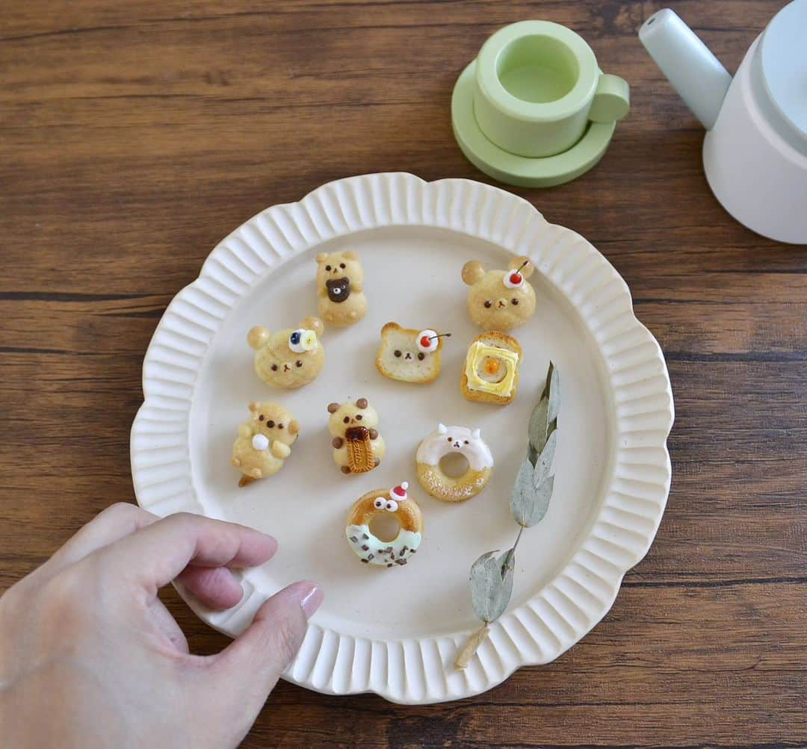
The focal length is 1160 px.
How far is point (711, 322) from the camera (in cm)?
49.3
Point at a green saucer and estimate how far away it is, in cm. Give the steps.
Position in the image: (514, 163)
Edge pixels: (451, 122), (590, 168)
Size in pixels = √((590 − 451)² + (168 − 122)²) = 146 px
Real size ≈ 6.3 cm
Distance = focal length × real size / size in pixels = 1160 × 6.3 / 146 = 50.1 cm
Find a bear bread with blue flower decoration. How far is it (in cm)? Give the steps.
Position in the image: (288, 354)
Edge pixels: (255, 362), (321, 346)
Size in pixels = √((321 − 255)² + (362 − 346)²) = 68 px
Real size ≈ 2.8 cm
Distance = focal length × real size / size in pixels = 1160 × 2.8 / 68 = 47.8 cm
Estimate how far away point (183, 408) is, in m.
0.473
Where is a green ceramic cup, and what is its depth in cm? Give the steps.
Position in the image: (542, 89)
Edge pixels: (475, 79), (628, 101)
Size in pixels = √((628 − 475)² + (101 − 79)²) = 155 px
Real size ≈ 6.5 cm
Distance = focal length × real size / size in pixels = 1160 × 6.5 / 155 = 48.6 cm
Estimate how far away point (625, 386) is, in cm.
46.7
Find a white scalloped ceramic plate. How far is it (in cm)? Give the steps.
Position in the image: (317, 496)
Edge pixels: (204, 266), (616, 593)
Size in pixels = √((616 − 204)² + (593 − 266)²) = 526 px
Real size ≈ 21.2 cm
Distance = focal length × real size / size in pixels = 1160 × 21.2 / 526 = 46.8 cm
